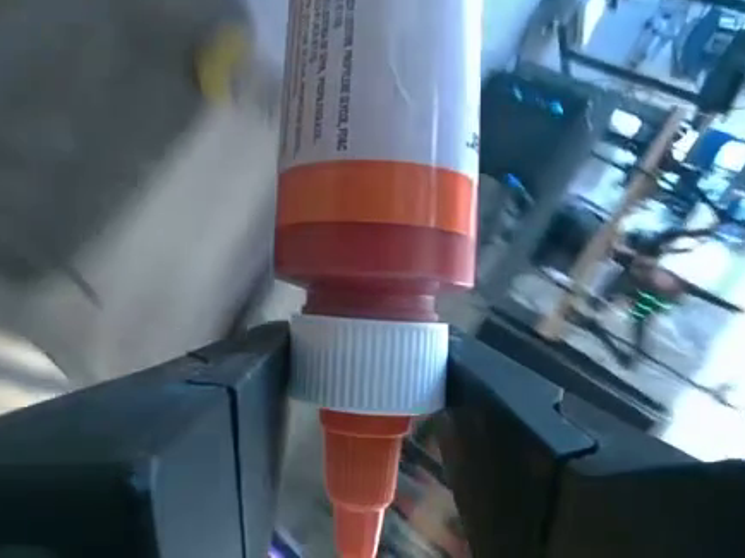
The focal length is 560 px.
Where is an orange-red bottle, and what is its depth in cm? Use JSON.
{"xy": [376, 213], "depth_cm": 9.2}
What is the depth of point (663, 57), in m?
3.044
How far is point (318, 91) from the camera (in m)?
0.097
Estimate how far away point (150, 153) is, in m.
0.288
